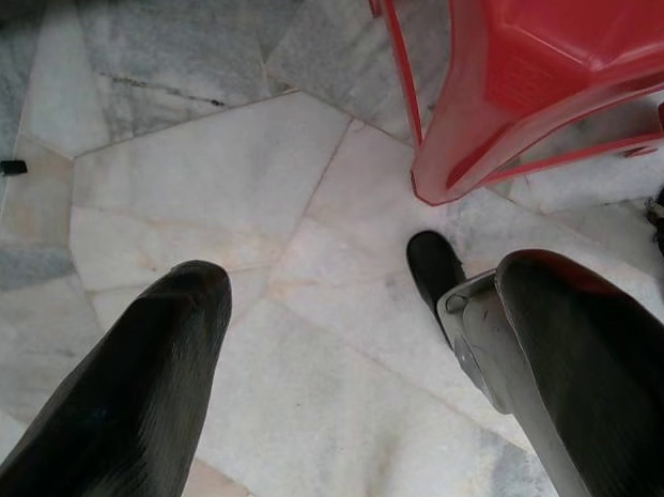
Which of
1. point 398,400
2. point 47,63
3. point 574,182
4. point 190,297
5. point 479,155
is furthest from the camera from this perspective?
point 47,63

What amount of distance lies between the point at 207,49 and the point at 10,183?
0.424m

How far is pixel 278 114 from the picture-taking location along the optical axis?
66.2 cm

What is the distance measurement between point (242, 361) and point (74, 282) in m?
0.328

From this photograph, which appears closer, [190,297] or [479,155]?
[190,297]

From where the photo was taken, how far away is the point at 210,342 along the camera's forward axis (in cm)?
8.9

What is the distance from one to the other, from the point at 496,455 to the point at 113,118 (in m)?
0.806

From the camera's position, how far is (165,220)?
70.9 centimetres

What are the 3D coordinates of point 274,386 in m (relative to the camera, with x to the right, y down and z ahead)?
(-0.094, 0.224, 0.700)

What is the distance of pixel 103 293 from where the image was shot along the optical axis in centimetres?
74.2

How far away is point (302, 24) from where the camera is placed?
643mm

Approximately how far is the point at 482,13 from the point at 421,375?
550mm

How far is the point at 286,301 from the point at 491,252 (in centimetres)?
32.0

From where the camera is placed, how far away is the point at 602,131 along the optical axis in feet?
1.929

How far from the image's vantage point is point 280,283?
684 mm

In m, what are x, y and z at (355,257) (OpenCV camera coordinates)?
(0.036, 0.014, 0.660)

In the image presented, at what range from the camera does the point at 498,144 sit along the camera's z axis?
0.277 metres

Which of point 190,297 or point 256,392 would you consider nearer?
point 190,297

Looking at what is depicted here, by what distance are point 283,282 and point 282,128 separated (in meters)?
0.238

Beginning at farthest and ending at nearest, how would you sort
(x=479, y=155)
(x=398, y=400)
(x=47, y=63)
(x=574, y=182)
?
(x=47, y=63), (x=398, y=400), (x=574, y=182), (x=479, y=155)

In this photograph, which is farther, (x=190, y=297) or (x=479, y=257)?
(x=479, y=257)

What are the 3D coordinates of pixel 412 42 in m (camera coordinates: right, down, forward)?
(0.115, -0.296, 0.619)

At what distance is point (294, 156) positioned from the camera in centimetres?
66.3
